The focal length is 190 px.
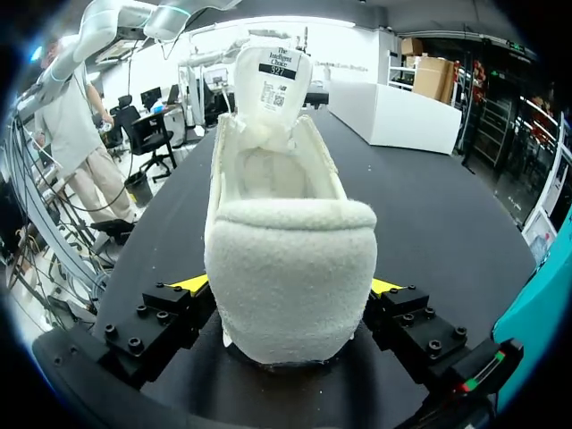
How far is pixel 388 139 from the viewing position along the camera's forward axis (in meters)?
0.365

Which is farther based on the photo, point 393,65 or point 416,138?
point 393,65

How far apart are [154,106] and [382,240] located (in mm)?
2049

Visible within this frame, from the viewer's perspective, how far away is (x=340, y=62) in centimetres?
298.0

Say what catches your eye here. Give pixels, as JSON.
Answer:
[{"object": "shoe", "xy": [286, 258]}]

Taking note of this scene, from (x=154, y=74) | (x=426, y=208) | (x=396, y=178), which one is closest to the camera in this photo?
(x=426, y=208)

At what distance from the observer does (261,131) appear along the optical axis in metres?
0.151

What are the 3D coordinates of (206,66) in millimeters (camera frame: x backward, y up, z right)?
(-1371, 1461, -812)

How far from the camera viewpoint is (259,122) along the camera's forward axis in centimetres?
14.8

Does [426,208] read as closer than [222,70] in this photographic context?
Yes

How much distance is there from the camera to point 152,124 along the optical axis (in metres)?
1.626

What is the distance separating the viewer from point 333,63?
2.941 meters

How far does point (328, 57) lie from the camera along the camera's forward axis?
9.590 feet

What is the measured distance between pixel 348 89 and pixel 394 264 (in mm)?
479

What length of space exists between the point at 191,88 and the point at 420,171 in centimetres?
217.9

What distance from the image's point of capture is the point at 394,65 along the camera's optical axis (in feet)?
10.054

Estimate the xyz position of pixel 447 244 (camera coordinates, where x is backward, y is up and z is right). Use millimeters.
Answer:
(-164, -40, 193)

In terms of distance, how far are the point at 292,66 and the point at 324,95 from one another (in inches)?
57.89
